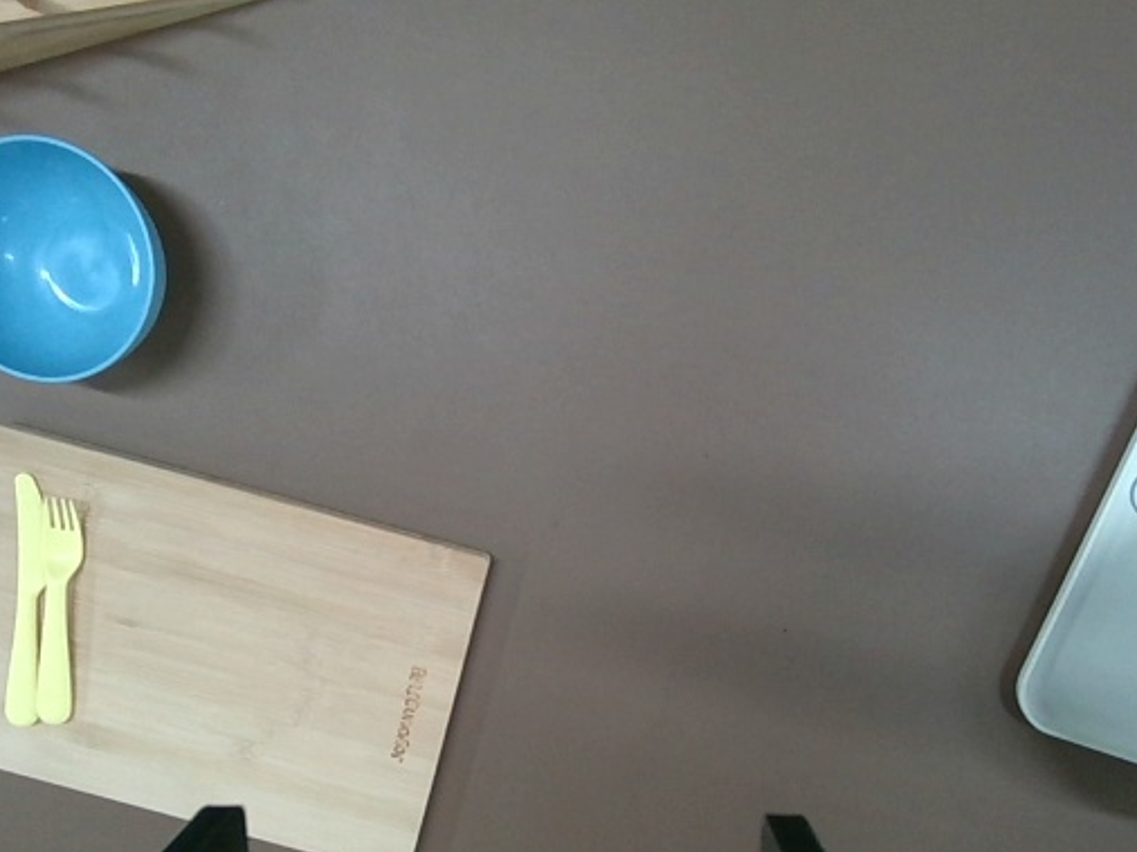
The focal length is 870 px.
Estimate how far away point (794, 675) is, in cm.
58.5
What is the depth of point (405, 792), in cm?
59.4
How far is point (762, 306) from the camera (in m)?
0.540
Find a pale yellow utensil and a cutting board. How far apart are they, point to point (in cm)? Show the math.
Pale yellow utensil: at (66, 533), depth: about 56.0 cm
Cutting board: at (270, 646), depth: about 57.5 cm
Offset across the image: about 14.8 cm
Depth offset = 57.5 - 56.0 = 1.5 cm
Total distance = sqrt(offset across the image^2 + depth offset^2) = sqrt(14.8^2 + 1.5^2) = 14.9 cm
